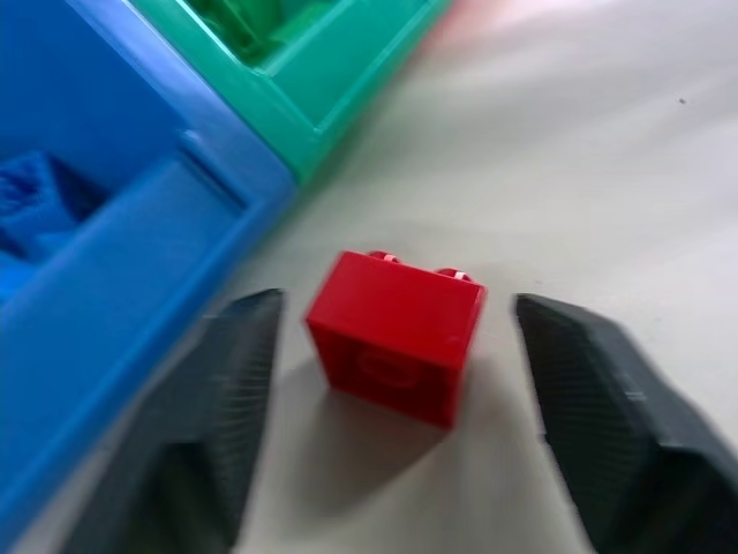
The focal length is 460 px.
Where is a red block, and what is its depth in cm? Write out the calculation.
Position in the image: (394, 338)
Endpoints: (307, 314), (467, 354)
Apparent size = sqrt((467 - 307)**2 + (354 - 314)**2) = 165 px
True size ~ 3.4 cm
Depth = focal length * true size / apparent size = 460 * 3.4 / 165 = 9.5 cm
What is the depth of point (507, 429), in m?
0.10
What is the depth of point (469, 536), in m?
0.09
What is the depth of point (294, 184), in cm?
11.5
